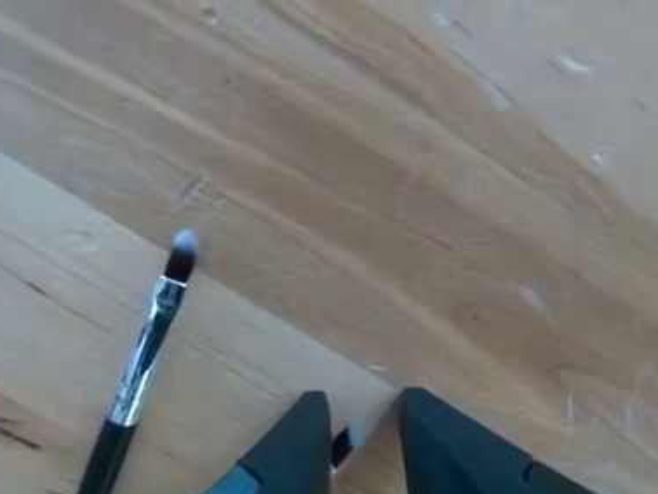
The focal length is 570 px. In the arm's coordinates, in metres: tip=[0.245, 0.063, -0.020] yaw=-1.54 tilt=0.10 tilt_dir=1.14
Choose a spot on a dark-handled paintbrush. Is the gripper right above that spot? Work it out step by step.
Dark-handled paintbrush: at (122, 418)
Going straight down, the gripper lands at: (375, 408)
Error right in the picture ≈ -0.049 m
Error up in the picture ≈ -0.003 m
Picture right, in the arm's axes = (cos(yaw), sin(yaw)) = (cos(-1.54), sin(-1.54)) = (0.031, -1.000)
Picture up, in the arm's axes = (-sin(yaw), cos(yaw)) = (1.000, 0.031)
Move = error right * picture right + error up * picture up = -0.049 * (0.031, -1.000) + (-0.003) * (1.000, 0.031) = (-0.005, 0.049) m
Goal = tip + move = (0.245, 0.063) + (-0.005, 0.049) = (0.240, 0.112) m
Distance to move = sqrt((-0.005)^2 + 0.049^2) = 0.049 m
Lined up (within 0.02 m)? 0.049 >= 0.02, so no
